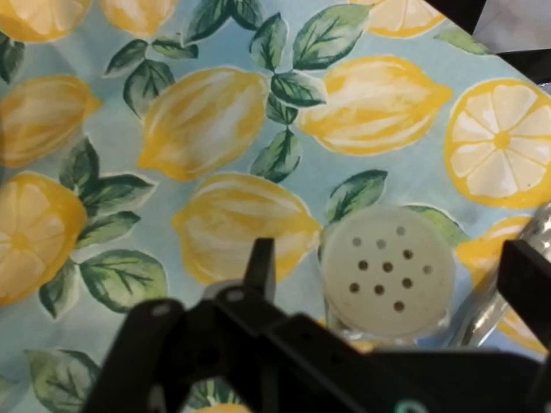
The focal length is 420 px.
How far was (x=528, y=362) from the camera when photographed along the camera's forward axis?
8.9 cm

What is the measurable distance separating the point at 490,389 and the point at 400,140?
0.17m

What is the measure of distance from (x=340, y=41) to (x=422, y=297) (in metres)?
0.20

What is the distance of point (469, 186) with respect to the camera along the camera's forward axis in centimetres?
22.4

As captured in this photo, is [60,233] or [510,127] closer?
[510,127]

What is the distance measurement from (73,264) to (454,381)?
228 mm

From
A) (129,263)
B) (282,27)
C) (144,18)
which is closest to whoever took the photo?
(129,263)

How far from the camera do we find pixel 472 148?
0.753ft

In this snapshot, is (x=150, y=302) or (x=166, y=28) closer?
(x=150, y=302)

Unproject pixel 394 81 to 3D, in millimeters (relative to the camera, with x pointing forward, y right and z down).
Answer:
(249, 72, -76)

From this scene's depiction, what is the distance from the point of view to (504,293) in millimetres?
150

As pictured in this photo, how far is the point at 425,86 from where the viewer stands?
24.4 cm

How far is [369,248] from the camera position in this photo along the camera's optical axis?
0.12 m

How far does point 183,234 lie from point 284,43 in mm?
136

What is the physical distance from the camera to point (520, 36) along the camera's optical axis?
101.3 cm

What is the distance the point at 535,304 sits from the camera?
12.9 cm

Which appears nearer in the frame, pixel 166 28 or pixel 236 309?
pixel 236 309

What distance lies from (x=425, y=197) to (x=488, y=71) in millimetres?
88

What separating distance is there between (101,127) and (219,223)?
0.335 feet

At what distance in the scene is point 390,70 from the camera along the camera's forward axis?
9.91 inches

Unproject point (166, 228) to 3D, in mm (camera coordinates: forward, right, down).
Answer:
(250, -63, 13)

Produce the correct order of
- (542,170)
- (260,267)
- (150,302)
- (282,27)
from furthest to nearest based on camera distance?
(282,27) → (542,170) → (260,267) → (150,302)

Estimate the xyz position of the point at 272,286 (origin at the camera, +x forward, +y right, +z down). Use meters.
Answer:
(0.143, -0.001, 0.027)
